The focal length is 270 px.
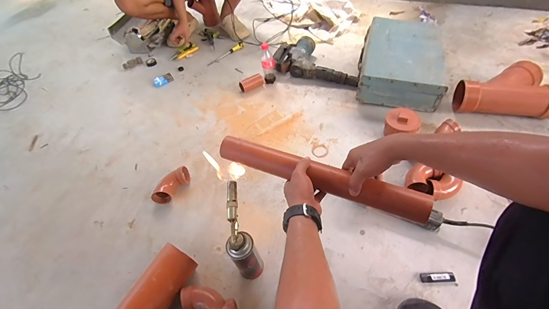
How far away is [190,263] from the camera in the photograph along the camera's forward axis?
688 mm

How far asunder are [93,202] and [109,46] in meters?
1.142

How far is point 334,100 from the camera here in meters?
1.127

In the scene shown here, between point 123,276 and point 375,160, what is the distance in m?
0.736

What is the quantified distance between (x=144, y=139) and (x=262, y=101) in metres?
0.512

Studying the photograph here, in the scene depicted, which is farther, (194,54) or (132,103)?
(194,54)

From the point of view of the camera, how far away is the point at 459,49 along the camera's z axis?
1.202m

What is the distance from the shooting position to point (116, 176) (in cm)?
99.9

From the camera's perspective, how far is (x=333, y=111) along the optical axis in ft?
3.572

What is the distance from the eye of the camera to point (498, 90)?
2.879ft

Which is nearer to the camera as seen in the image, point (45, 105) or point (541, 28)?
point (541, 28)

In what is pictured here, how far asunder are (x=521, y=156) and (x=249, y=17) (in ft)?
5.742

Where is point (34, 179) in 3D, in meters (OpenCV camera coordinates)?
(-0.899, 0.092, 1.018)

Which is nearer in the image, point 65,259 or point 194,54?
point 65,259

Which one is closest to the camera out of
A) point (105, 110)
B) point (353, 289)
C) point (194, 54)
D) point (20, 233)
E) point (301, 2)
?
point (353, 289)

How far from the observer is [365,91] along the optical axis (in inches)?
40.30

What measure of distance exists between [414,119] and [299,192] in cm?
61.2

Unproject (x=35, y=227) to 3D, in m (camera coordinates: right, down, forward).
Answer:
(-0.788, 0.241, 0.895)

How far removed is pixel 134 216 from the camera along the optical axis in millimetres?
881

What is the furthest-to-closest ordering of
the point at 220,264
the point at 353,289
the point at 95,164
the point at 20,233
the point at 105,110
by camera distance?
the point at 105,110
the point at 95,164
the point at 20,233
the point at 220,264
the point at 353,289

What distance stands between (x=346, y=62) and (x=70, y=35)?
180.9cm

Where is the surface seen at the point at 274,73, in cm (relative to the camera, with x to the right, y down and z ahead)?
(-0.1, -37.6, 125.8)

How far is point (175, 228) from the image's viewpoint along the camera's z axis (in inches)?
33.04
